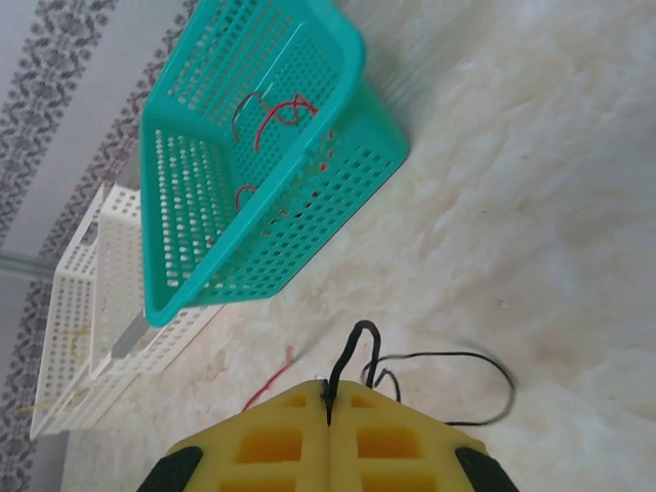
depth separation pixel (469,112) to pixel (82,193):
47.5 cm
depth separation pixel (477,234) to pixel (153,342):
19.2 cm
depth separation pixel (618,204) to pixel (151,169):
24.2 cm
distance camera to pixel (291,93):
45.4 cm
